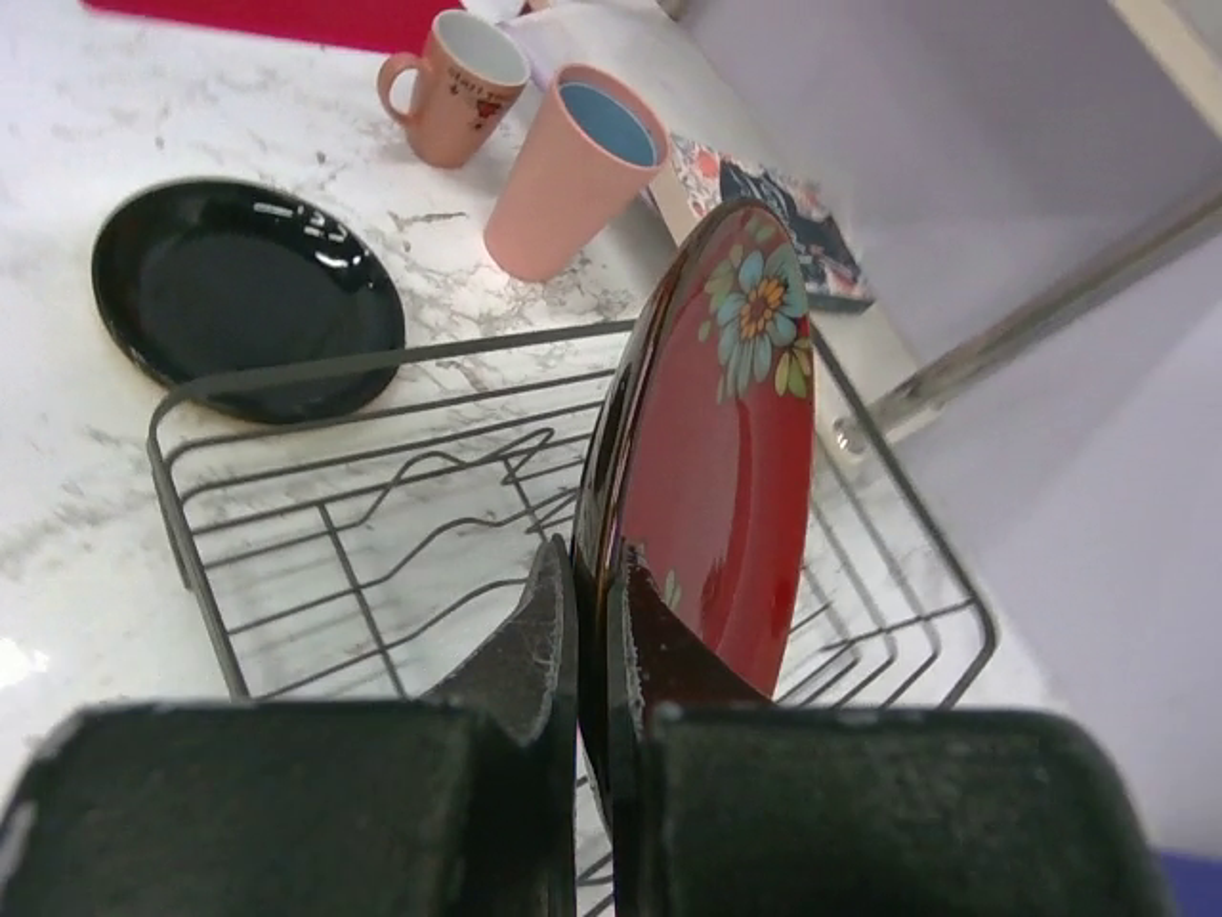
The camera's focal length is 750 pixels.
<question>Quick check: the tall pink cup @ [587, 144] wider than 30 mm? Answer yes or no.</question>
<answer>Yes</answer>
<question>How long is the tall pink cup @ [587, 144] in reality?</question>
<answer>Estimated 142 mm.</answer>
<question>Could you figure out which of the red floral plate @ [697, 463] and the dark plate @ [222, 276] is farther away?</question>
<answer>The dark plate, I'd say.</answer>
